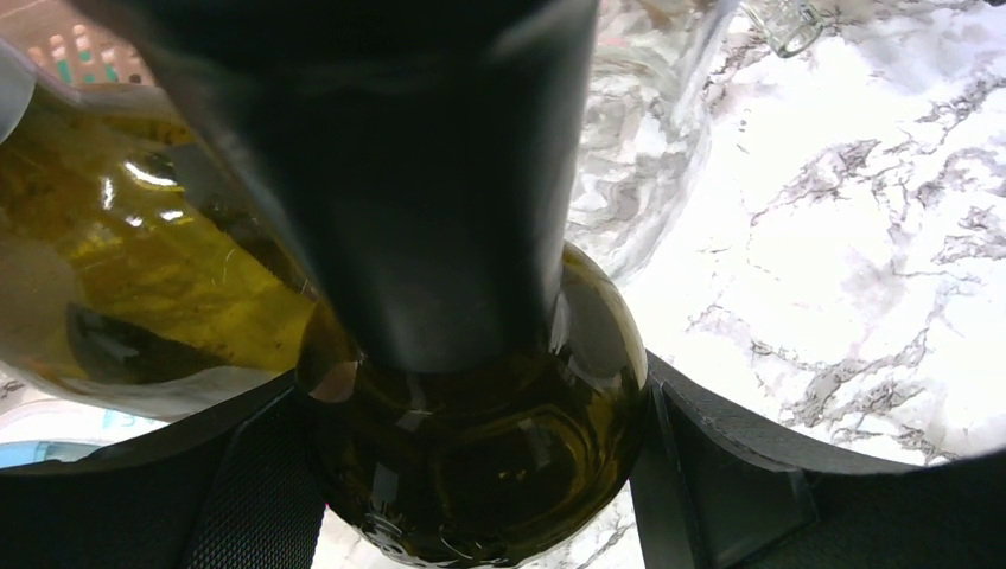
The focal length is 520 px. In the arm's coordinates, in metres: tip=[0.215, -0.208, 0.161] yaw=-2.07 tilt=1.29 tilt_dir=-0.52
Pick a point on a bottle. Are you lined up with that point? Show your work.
Bottle: pixel (156, 307)
Where the gripper would land if lowered straight down: (482, 355)
Gap right in the picture ~ -0.077 m
Gap up in the picture ~ 0.002 m
Picture right, in the arm's axes = (cos(yaw), sin(yaw)) = (cos(-2.07), sin(-2.07)) = (-0.479, -0.878)
Picture up, in the arm's axes = (-sin(yaw), cos(yaw)) = (0.878, -0.479)
Move = gap right * picture right + gap up * picture up = -0.077 * (-0.479, -0.878) + 0.002 * (0.878, -0.479) = (0.039, 0.067) m
New position = tip + move = (0.215, -0.208) + (0.039, 0.067) = (0.254, -0.141) m
Length of the move = sqrt(0.039**2 + 0.067**2) = 0.078 m
Lined up (within 0.02 m)? 0.078 >= 0.02, so no
